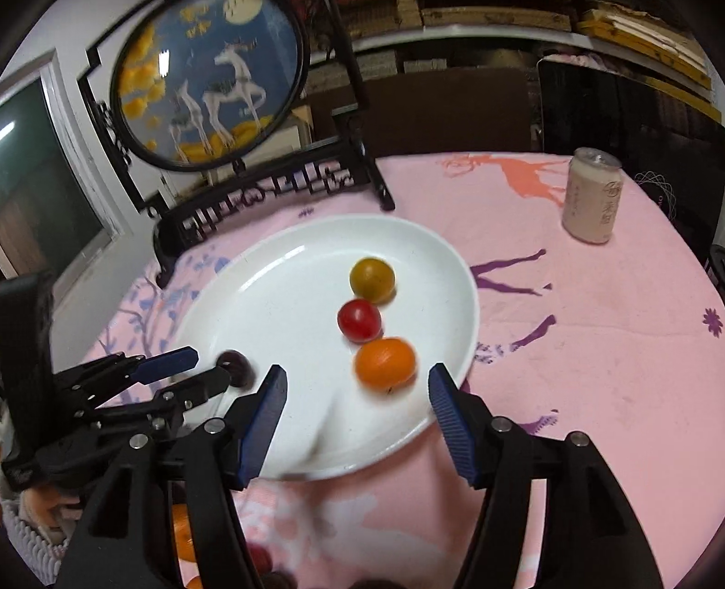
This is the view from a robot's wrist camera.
[request] How far apart, point to point, are the surface at [409, 178] and the surface at [318, 369]? Tell me briefly.
[reply] roughly 32.5 cm
[request] What's the distance from my viewpoint to the surface at [324, 468]? Tell me briefly.
[reply] The surface at [324, 468] sits about 12.4 cm away.
[request] What depth would a depth sensor at the camera report for the surface at [499, 343]? Tell me briefly.
[reply] It's about 18.5 cm away.
[request] Could you check if the surface at [318, 369] is closer to the camera than 40 cm? True or false?
[reply] true
[request] What's the additional depth of the surface at [409, 178] compared with the surface at [385, 301]? Tell me briefly.
[reply] 17.0 cm farther.
[request] Checking: how far is the surface at [158, 204] from my camera right now? Tell me briefly.
[reply] Close to 36.3 cm.
[request] How far into the scene is the surface at [211, 286], counting from the camera? Tell me briefly.
[reply] 26.6 cm.
